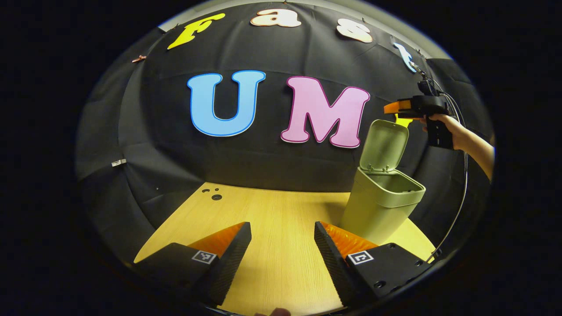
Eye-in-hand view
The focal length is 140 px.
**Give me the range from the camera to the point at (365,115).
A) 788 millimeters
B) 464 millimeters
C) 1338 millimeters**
B

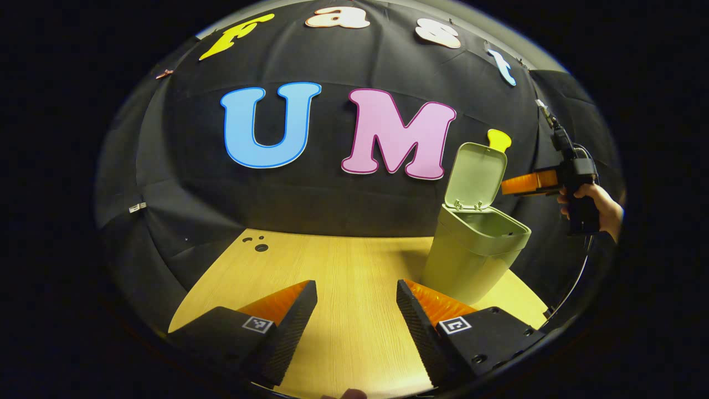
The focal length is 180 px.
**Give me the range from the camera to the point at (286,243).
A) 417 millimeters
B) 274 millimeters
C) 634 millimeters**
C

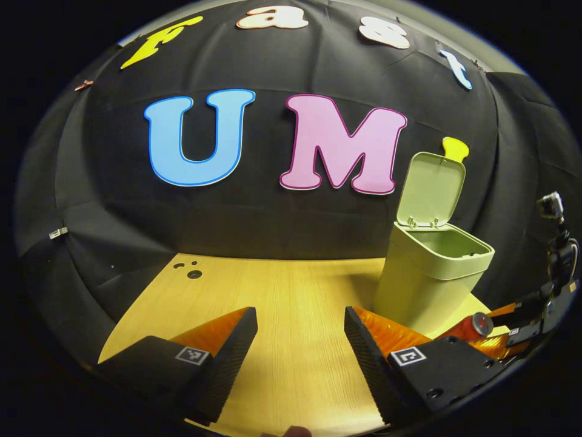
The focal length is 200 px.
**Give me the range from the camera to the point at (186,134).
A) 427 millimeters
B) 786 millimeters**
A

